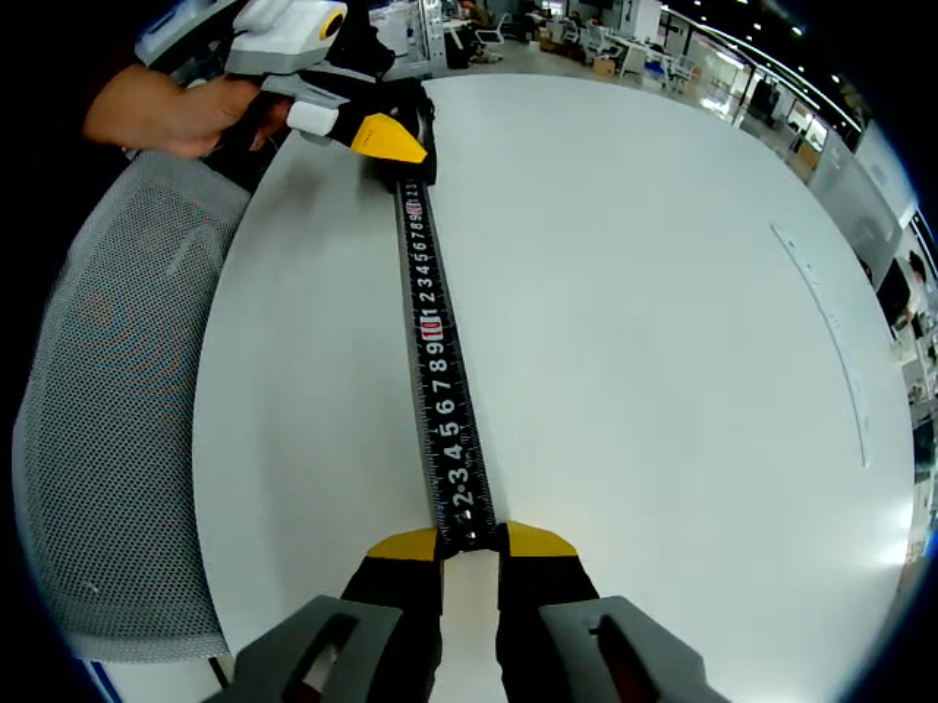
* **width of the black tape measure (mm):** 22
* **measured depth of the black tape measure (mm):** 116
